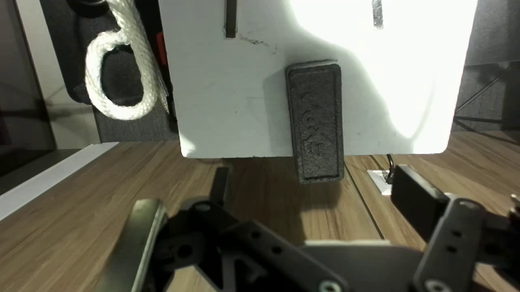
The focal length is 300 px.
The span of the black oblong block from edge to edge is 53 millimeters.
Physically, the black oblong block is about 129 millimeters in length.
When the white outlet and the white plate are compared by distance to the camera, the closer is the white plate.
